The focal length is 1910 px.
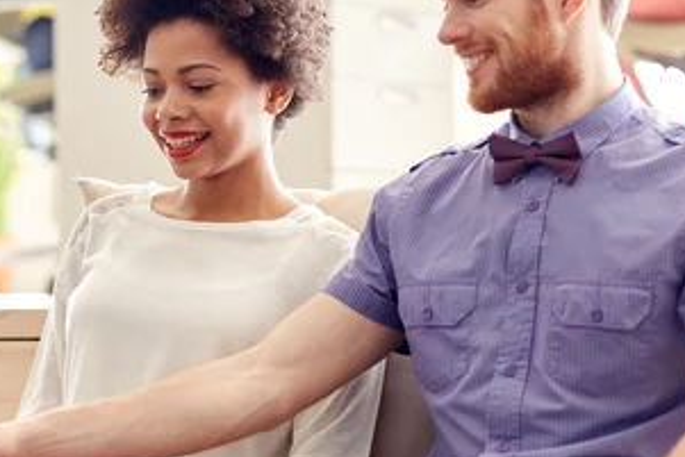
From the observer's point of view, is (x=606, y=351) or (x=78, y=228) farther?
(x=78, y=228)

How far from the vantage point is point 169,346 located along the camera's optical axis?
74.5 inches

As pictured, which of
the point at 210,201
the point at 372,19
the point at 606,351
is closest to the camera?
the point at 606,351

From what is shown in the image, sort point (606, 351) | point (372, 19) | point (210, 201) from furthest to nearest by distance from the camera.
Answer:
point (372, 19)
point (210, 201)
point (606, 351)

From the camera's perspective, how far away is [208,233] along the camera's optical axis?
1.97 m

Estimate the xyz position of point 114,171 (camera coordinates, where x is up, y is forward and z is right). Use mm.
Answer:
(113, 3770, -450)

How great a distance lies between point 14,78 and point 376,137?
3077mm

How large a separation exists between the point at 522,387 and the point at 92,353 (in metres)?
0.49

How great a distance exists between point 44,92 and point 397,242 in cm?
301

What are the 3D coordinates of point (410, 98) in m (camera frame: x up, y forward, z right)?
(0.26, 3.80, 0.14)

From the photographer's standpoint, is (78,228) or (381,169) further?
(381,169)

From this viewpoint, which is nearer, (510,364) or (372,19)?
(510,364)

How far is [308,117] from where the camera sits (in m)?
3.57

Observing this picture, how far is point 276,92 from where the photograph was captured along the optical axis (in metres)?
2.02

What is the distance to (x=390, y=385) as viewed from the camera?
194 cm

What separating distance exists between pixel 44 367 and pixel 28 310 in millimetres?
406

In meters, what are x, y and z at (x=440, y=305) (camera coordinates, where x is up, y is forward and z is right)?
(-0.07, 1.73, 0.09)

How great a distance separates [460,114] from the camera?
401cm

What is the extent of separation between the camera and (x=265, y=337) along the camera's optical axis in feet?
6.06

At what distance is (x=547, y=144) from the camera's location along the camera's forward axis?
5.61 feet

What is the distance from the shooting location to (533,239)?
1.69 meters

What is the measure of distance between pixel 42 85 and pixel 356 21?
130 centimetres

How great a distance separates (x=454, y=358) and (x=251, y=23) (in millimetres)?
449
